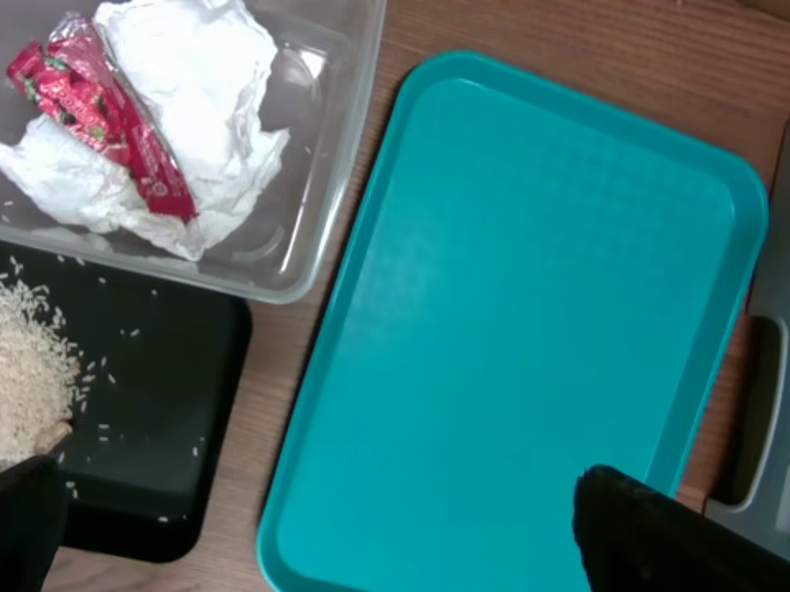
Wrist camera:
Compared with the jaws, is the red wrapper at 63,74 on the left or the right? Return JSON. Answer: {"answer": "left"}
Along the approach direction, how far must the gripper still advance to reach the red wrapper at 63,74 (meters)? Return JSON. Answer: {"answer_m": 0.271}
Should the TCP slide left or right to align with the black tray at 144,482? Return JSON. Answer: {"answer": "left"}
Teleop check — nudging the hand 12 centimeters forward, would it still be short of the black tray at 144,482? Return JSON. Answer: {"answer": true}
